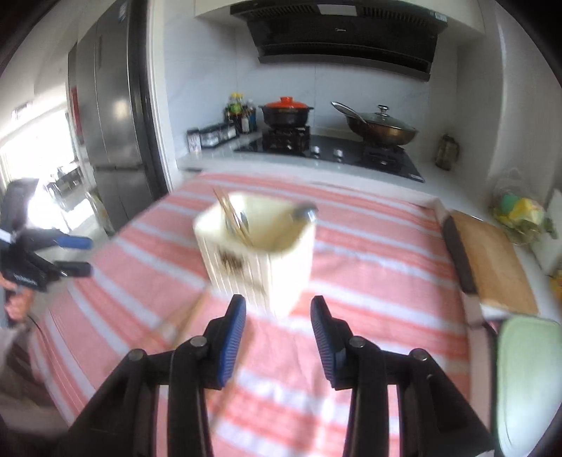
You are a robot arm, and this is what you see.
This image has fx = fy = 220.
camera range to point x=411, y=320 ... 29.6 centimeters
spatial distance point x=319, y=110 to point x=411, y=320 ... 110.3 centimeters
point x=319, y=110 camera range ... 100.1 centimeters
